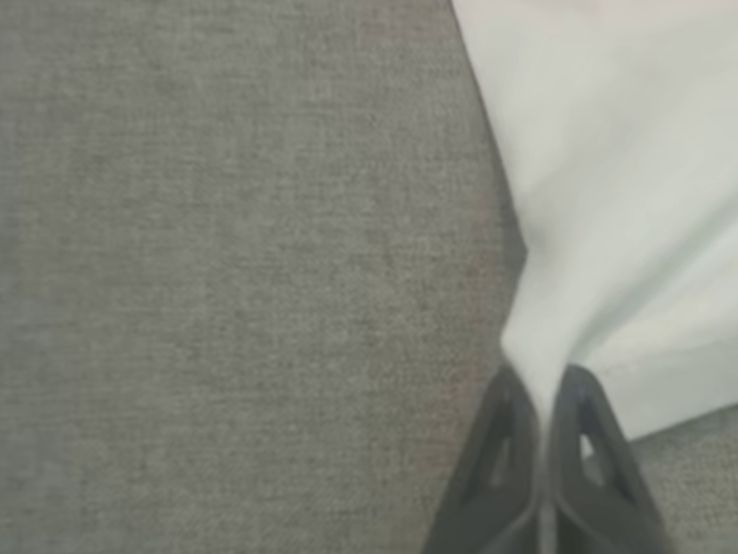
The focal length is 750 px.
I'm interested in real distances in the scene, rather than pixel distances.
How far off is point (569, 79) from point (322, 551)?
9.1cm

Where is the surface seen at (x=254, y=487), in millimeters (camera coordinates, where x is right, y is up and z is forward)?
(-17, -32, 118)

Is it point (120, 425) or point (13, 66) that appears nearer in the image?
point (120, 425)

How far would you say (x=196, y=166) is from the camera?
138 millimetres

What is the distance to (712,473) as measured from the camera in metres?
0.113

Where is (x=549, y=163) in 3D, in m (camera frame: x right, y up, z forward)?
(0.031, 0.019, 0.128)

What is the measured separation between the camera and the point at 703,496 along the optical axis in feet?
0.366

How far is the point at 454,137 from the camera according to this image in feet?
0.450

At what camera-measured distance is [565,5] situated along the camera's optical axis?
5.71 inches

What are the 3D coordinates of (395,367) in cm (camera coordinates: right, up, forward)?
(0.4, -1.4, 12.2)

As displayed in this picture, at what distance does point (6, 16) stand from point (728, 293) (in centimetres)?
13.5

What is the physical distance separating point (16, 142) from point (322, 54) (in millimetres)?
52

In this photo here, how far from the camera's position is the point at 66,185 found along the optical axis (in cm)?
13.9

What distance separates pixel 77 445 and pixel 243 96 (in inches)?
2.51

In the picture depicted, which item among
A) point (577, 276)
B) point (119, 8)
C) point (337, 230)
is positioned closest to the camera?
point (577, 276)

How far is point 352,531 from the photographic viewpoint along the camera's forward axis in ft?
0.377

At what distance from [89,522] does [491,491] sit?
6.6 centimetres

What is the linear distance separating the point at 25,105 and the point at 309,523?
86 mm

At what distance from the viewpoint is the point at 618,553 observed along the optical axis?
0.225 ft

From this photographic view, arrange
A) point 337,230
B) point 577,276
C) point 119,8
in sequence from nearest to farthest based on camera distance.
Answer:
point 577,276, point 337,230, point 119,8

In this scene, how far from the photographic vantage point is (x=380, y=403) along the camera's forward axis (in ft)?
0.394

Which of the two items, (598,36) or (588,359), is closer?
(588,359)
